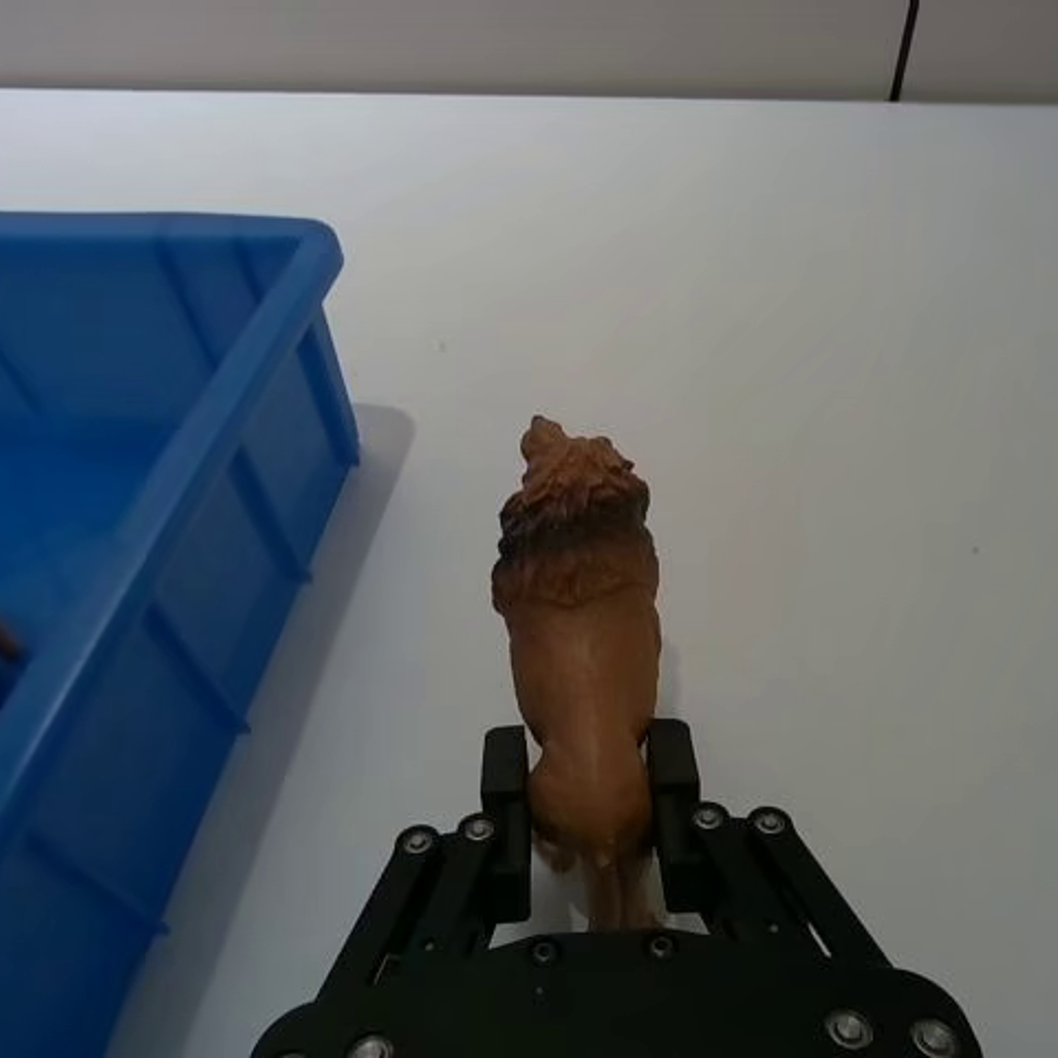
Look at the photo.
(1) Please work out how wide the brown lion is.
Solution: Something like 28 mm.
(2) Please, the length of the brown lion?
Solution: close to 80 mm
